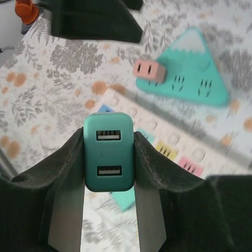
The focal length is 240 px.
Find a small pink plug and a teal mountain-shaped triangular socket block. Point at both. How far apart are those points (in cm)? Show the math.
Small pink plug: pixel (148, 70), depth ≈ 36.5 cm
Teal mountain-shaped triangular socket block: pixel (191, 72), depth ≈ 37.6 cm
Gap in the image plane ≈ 6.9 cm
Depth gap = 37.6 - 36.5 = 1.1 cm
Total distance = sqrt(gap in the image plane^2 + depth gap^2) = sqrt(6.9^2 + 1.1^2) = 7.0 cm
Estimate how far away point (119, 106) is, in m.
0.42
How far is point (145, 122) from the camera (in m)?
0.39
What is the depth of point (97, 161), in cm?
12.2
